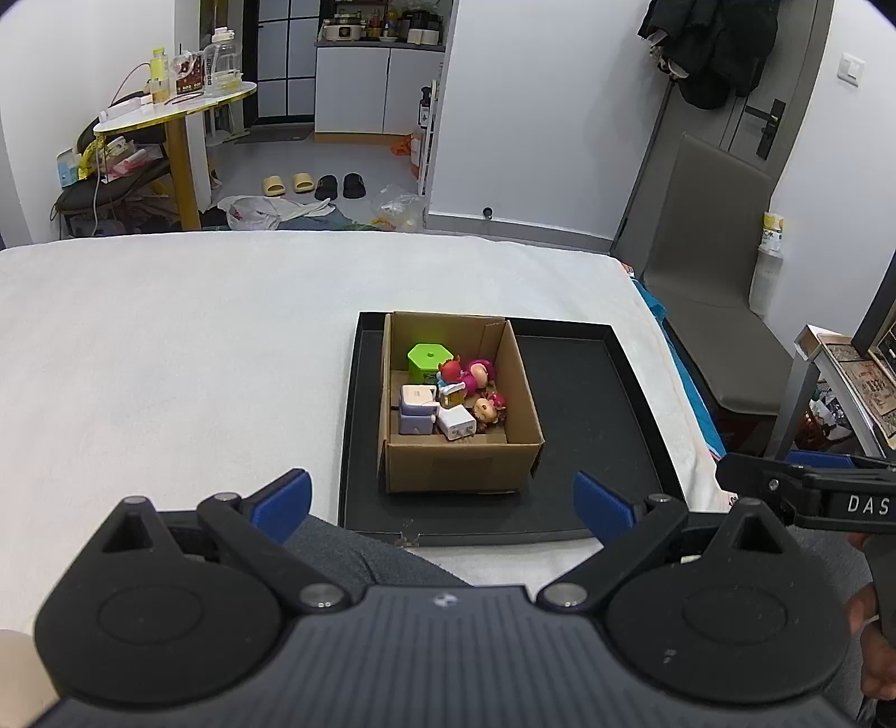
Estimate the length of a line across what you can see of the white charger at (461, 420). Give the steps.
True span ~ 4.4 cm
Edge pixels: (437, 424), (475, 418)
Span in pixels = sqrt((475 - 437)**2 + (424 - 418)**2) = 38 px
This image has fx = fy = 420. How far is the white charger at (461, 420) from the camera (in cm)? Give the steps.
Distance = focal length * true span / span in pixels = 420 * 4.4 / 38 = 48.6 cm
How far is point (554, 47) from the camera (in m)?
1.149
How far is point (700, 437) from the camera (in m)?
0.545
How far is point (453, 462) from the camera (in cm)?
38.8
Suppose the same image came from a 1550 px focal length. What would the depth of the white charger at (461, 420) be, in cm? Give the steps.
Distance = focal length * true span / span in pixels = 1550 * 4.4 / 38 = 179.5 cm
